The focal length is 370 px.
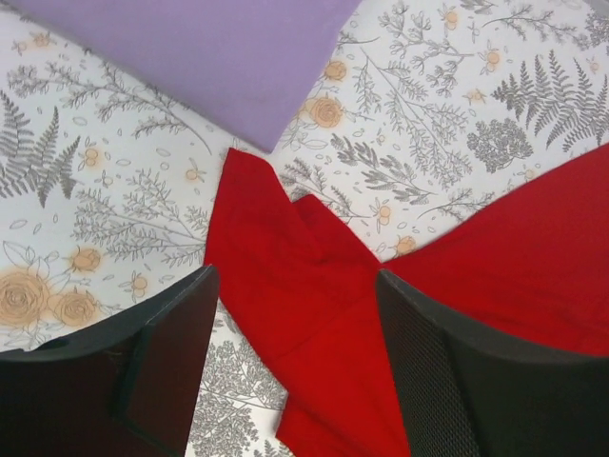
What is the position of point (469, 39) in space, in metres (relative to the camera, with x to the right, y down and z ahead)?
(0.169, -0.188, 0.362)

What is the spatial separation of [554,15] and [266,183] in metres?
0.35

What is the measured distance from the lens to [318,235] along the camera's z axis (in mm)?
320

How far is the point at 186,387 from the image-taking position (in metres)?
0.11

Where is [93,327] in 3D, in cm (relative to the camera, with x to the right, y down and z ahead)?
(-4.9, 2.3, 8.8)

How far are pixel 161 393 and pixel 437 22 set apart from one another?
1.293ft

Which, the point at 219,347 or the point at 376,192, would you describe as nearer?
the point at 219,347

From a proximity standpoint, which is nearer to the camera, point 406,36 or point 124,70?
point 124,70

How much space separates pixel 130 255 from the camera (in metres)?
0.30

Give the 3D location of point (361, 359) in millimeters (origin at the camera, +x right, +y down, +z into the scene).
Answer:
(57, 113, 331)

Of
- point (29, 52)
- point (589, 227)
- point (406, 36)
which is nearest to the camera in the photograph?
point (29, 52)

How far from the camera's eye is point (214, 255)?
1.018 ft

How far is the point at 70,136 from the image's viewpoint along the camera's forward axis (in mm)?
290

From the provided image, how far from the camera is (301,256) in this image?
0.32 meters

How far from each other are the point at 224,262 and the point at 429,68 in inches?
10.38

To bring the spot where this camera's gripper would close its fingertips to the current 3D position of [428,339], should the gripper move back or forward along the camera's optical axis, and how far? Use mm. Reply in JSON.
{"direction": "back", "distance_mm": 61}

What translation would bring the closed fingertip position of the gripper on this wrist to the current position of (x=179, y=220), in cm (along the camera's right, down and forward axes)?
(-9.5, -2.8, 15.8)

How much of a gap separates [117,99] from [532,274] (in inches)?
16.40

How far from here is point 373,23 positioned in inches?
13.44

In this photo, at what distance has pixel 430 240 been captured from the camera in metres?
0.35

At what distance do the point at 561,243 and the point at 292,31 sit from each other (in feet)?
1.10

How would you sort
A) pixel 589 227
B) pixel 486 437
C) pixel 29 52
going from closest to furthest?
pixel 486 437, pixel 29 52, pixel 589 227

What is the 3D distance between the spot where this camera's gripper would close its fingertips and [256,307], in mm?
173

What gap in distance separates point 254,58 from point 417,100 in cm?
15.7

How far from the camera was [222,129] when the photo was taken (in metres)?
0.31

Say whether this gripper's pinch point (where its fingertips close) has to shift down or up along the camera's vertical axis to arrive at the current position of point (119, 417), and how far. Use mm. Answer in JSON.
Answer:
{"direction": "down", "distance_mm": 18}
